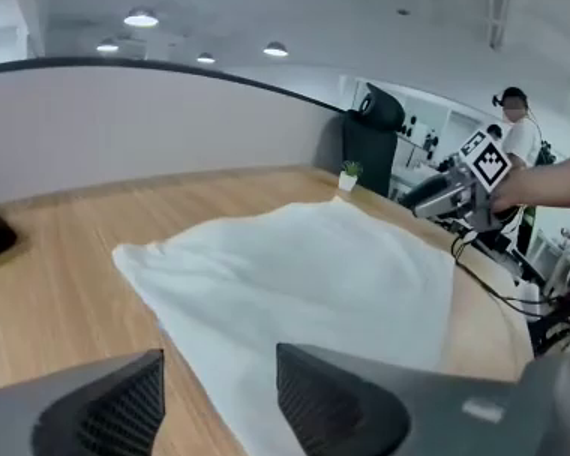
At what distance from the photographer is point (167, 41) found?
4415 mm

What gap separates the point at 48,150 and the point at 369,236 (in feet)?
2.00

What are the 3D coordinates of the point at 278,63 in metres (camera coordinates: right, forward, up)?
(0.051, 5.418, 4.339)

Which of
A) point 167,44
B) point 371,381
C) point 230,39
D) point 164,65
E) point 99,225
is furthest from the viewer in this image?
point 230,39

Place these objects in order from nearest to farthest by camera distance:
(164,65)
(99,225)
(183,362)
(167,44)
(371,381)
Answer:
(371,381)
(183,362)
(99,225)
(164,65)
(167,44)

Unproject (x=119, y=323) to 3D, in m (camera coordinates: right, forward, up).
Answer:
(-0.137, 0.148, -0.083)

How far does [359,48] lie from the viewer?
4.56 m

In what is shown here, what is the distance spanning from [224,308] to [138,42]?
22.473 ft

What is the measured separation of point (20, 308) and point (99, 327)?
8.9 centimetres

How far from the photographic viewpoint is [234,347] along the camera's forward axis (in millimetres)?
164

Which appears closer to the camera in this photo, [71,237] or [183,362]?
[183,362]

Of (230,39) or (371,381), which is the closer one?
(371,381)

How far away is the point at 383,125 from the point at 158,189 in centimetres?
103.6

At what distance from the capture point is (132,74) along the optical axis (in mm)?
309

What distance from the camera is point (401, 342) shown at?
234 millimetres

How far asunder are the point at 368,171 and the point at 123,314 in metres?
1.10

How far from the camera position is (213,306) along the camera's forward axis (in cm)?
19.0

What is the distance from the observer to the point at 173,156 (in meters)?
0.46

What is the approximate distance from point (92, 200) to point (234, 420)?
1.287ft

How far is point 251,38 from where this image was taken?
5130mm

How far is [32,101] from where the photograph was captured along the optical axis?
0.19m

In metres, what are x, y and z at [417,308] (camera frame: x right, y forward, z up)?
(0.185, 0.297, -0.105)

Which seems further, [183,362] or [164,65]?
[164,65]
